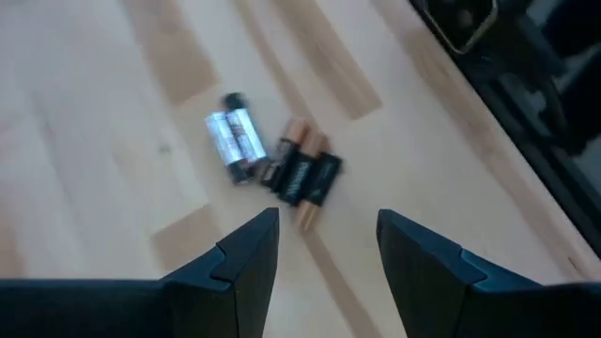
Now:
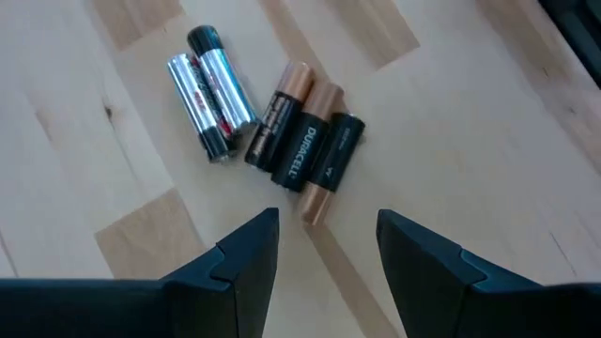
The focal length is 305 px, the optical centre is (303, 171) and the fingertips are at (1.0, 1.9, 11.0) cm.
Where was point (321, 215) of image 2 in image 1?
[311, 223]
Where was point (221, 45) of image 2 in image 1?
[245, 105]
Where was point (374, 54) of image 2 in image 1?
[351, 112]
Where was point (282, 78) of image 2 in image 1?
[285, 128]
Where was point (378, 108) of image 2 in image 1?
[354, 149]
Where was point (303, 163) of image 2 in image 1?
[299, 187]
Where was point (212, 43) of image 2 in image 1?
[240, 104]
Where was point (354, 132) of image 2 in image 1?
[334, 166]
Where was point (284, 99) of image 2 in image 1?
[286, 142]
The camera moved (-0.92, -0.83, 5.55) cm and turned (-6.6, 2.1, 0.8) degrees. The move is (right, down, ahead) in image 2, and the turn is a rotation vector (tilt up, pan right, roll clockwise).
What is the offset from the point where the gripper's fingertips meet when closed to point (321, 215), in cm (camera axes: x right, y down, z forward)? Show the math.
Same point in image 1: (311, 223)
Lens distortion: small
Without the rotation = (311, 223) rotated by (6.6, -2.1, -0.8) degrees = (300, 187)
Shift in y = 187 - 215 = -28 px
Pixels from centre = 187 - 171 = 16 px
Depth = (focal length * move down - pixels from centre * move ahead) / shift = (305 * (-0.83) - 16 * 5.55) / (-28) = (-253.15 - 88.8) / (-28) = -341.95 / (-28) = 12.2 cm
Right of the camera = (x - centre x) * depth / focal length = (321 - 303) * 12.2 / 305 = 0.7 cm
Down from the camera = (y - centre y) * depth / focal length = (215 - 171) * 12.2 / 305 = 1.8 cm
Offset = (right, down, depth) - fingertips = (0.7, 1.8, 12.2) - (1.0, 1.9, 11.0) = (-0.3, -0.1, 1.2) cm
Between the fingers? maybe
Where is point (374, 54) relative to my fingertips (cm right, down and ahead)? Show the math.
Same point in image 1: (351, 112)
Lens distortion: small
Without the rotation = (351, 112) rotated by (6.6, -2.1, -0.8) degrees = (340, 74)
Shift in x = 340 - 374 = -34 px
Pixels from centre = 340 - 303 = 37 px
Depth = (focal length * move right - pixels from centre * move ahead) / shift = (305 * (-0.92) - 37 * 5.55) / (-34) = (-280.6 - 205.35) / (-34) = -485.95 / (-34) = 14.3 cm
Right of the camera = (x - centre x) * depth / focal length = (374 - 303) * 14.3 / 305 = 3.3 cm
Down from the camera = (y - centre y) * depth / focal length = (54 - 171) * 14.3 / 305 = -5.5 cm
Offset = (right, down, depth) - fingertips = (3.3, -5.5, 14.3) - (1.0, 1.9, 11.0) = (2.3, -7.4, 3.3) cm
Between the fingers? no
